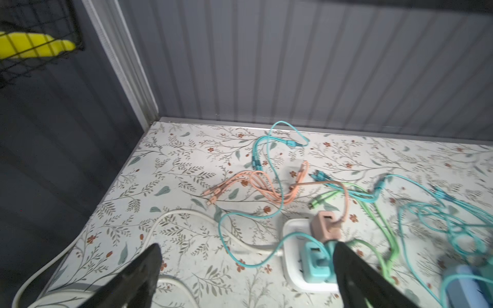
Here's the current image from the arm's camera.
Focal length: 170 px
gap fingertips the teal plug located at (314,257) (centimetres) = 17.8
the pink plug located at (326,226) L-R distance from jaws (centimetres) = right 11.9
gripper approach offset of the pink plug located at (326,226) (centimetres) = 11.9
